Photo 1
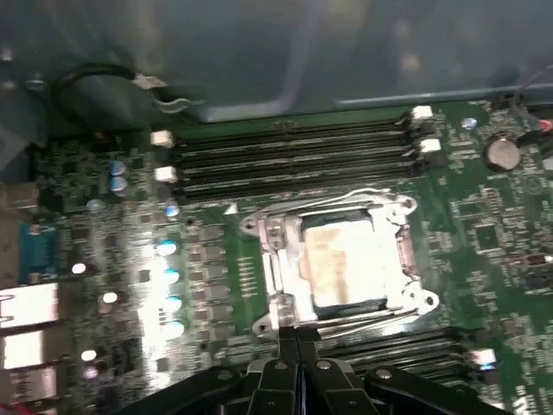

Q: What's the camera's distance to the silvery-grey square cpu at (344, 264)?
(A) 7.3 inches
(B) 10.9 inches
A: (A)
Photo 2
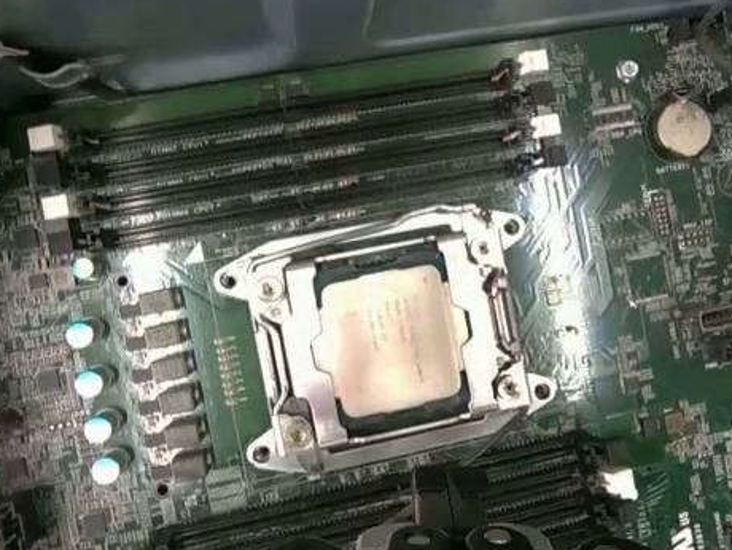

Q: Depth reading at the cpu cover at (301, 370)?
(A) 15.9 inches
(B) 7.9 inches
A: (B)
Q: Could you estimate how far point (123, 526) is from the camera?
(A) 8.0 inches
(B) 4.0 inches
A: (A)
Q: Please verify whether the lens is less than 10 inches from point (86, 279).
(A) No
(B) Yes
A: (B)
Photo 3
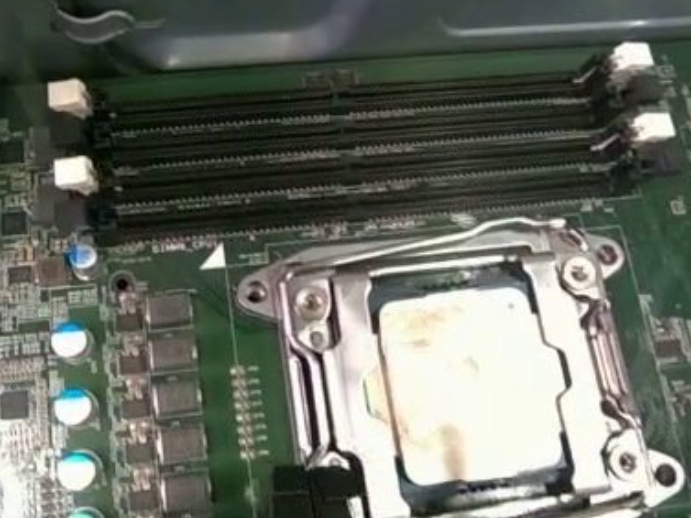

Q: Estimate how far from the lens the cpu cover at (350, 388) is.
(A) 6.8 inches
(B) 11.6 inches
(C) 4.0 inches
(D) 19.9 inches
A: (A)
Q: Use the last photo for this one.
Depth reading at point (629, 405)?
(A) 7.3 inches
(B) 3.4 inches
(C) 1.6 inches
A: (A)
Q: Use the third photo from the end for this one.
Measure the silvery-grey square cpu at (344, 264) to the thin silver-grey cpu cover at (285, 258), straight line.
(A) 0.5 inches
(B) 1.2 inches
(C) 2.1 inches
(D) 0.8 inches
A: (B)
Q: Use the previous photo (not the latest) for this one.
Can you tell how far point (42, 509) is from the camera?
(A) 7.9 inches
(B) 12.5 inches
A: (A)
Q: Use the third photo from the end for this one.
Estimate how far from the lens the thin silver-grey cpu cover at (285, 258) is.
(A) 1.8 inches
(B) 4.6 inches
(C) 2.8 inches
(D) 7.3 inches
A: (D)
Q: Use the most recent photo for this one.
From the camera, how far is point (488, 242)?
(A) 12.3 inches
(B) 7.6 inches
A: (B)
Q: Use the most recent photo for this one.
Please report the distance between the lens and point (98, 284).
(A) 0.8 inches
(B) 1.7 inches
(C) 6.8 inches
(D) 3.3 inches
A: (C)
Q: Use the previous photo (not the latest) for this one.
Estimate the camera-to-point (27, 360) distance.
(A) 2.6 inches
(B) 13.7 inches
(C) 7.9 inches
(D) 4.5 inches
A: (C)
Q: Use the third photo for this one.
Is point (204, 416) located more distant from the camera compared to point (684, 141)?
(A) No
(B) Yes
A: (A)
